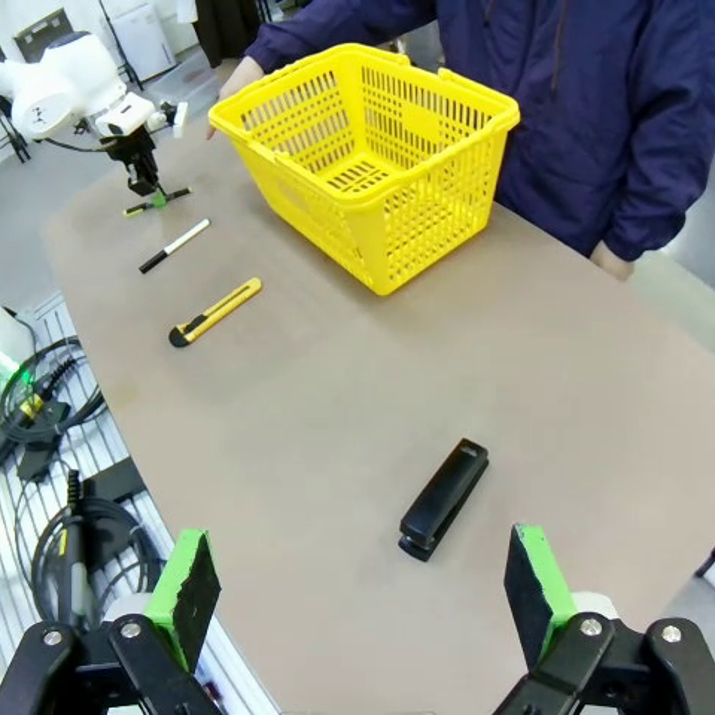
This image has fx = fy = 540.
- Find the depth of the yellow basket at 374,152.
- 82.3 cm.
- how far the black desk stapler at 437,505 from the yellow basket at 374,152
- 59.3 cm.
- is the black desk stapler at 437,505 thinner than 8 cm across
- Yep.
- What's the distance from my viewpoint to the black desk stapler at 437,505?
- 46.4 cm.
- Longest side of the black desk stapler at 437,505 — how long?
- 12.1 cm.
